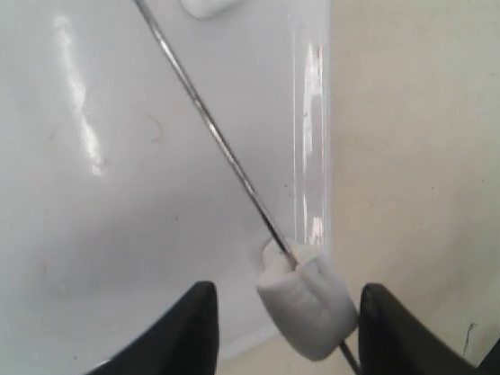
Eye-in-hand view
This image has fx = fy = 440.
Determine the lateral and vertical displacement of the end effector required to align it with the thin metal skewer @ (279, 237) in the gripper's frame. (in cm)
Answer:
0.5cm left and 2.4cm down.
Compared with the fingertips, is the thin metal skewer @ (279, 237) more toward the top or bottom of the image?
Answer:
Top.
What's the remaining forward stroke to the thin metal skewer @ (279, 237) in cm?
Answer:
~9.6cm.
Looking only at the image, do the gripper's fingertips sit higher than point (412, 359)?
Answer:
Yes.
